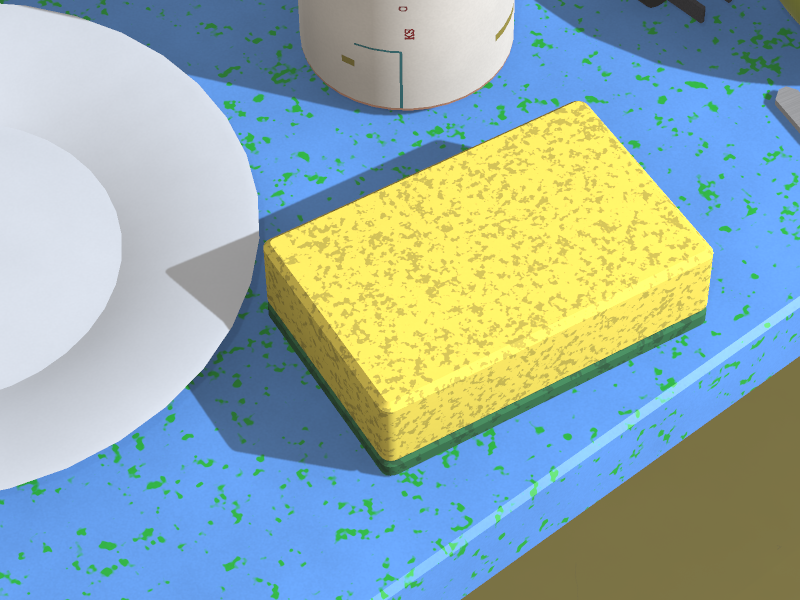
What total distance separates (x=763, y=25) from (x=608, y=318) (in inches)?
5.87

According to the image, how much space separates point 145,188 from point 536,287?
128 mm

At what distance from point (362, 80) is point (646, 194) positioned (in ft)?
0.337

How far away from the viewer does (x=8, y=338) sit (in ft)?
2.543

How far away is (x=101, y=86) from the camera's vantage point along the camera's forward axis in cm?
82.5

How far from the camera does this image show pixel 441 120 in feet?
2.725

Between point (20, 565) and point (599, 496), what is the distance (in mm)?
164

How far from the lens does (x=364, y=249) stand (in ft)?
2.485

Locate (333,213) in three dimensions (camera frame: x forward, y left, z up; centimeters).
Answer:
(76.6, 1.9, 2.4)

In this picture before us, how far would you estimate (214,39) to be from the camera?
853mm

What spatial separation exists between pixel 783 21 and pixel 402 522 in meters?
0.222

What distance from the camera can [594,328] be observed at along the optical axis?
74.9cm

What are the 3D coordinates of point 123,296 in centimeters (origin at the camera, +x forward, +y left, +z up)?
(78.2, 7.9, 0.1)

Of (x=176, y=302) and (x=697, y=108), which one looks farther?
(x=697, y=108)

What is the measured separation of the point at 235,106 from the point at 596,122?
118mm

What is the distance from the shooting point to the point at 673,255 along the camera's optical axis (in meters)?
0.755

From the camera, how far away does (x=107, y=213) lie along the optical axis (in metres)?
0.804

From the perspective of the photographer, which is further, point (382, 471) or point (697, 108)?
point (697, 108)

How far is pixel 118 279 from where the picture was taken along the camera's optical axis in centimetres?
78.8

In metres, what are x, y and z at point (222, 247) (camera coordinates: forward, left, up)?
(0.783, 0.051, 0.015)
